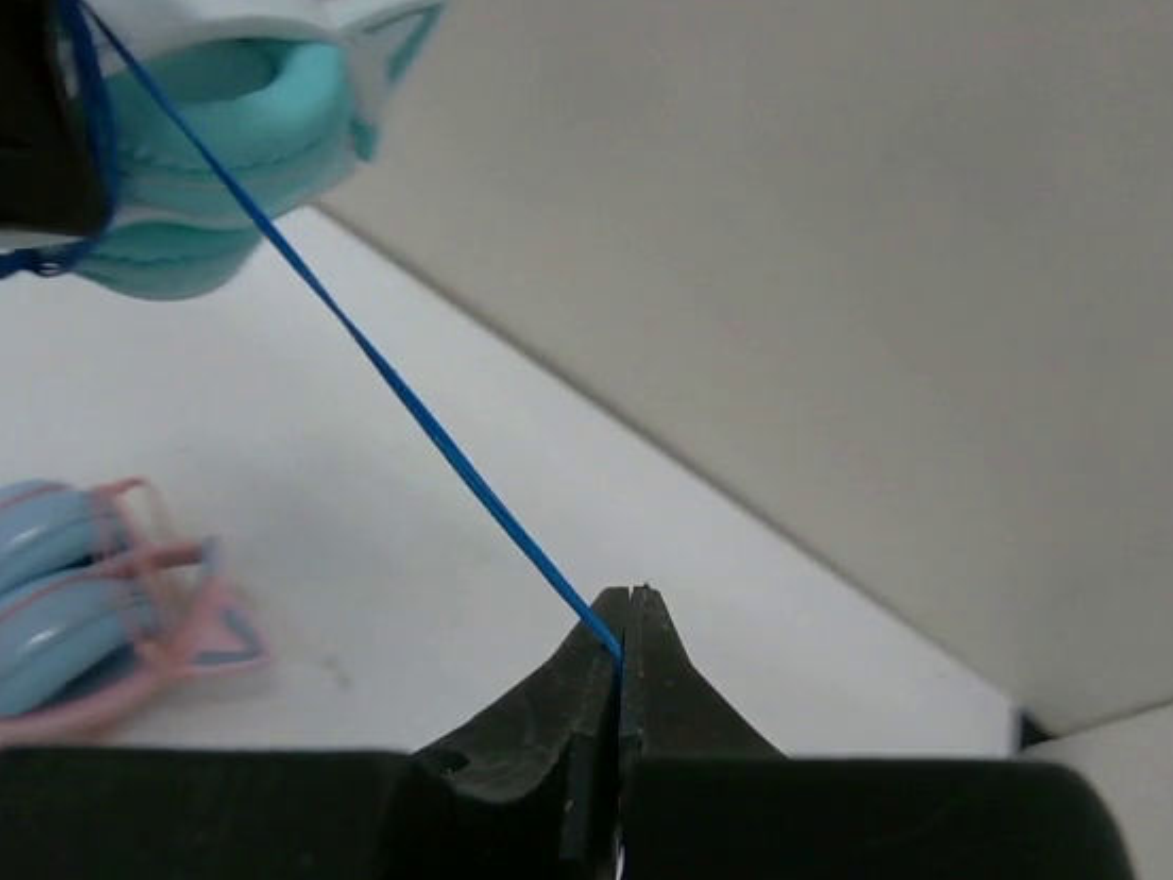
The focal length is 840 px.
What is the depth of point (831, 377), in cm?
62.2
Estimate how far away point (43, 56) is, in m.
0.192
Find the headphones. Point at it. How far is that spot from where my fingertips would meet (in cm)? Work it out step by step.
Where the fingertips would meet: at (629, 609), depth ≈ 14.9 cm
Headphones: at (83, 625), depth ≈ 40.0 cm
Forward = object depth − fingertip depth = 40.0 − 14.9 = 25.1 cm
Right of the fingertips ≈ -27.5 cm
Down from the fingertips ≈ 4.1 cm
Total distance = √(forward² + right² + down²) = √(25.1² + (-27.5)² + 4.1²) = 37.5 cm
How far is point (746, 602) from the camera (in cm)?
71.4
